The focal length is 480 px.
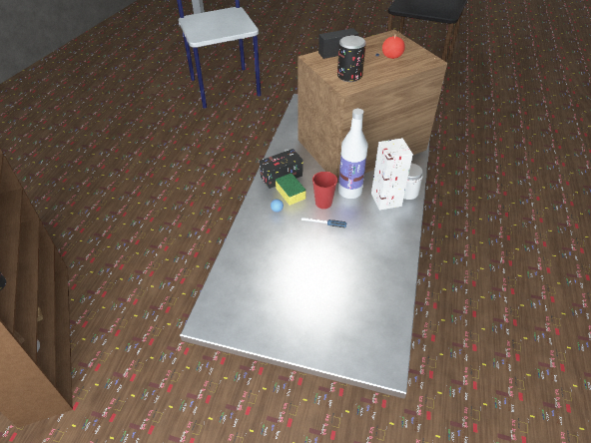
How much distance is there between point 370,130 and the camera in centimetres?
146.4

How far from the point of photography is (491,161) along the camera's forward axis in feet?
8.881

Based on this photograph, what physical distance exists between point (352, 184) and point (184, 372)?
101.0 cm

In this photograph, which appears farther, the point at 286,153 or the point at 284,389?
the point at 284,389

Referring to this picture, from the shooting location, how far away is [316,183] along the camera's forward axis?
57.59 inches

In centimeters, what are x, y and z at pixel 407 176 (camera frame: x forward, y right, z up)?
(139.3, 32.5, 13.4)

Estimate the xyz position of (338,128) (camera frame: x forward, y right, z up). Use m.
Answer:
(1.405, 0.128, 0.278)

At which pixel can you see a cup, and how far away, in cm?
(324, 194), 142.1 cm

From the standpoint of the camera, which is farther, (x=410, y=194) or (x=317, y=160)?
(x=317, y=160)

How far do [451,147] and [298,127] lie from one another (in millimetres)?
1441

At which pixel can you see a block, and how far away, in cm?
[332,42], 143.3 cm

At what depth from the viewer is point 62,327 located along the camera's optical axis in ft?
6.495

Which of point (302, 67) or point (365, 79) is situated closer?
point (365, 79)

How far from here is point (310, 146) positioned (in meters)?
1.634

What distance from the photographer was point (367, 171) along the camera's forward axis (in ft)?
5.223

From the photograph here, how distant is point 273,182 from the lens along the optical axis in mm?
1531

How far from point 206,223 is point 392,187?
4.040ft

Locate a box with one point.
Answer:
(391, 173)

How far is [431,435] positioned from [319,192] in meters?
0.964

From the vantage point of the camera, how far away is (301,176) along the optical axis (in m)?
1.582
